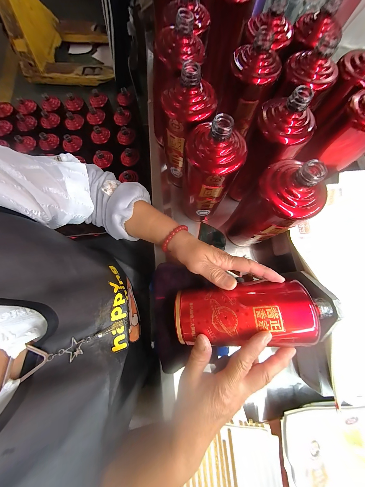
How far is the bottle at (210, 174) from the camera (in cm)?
26.9
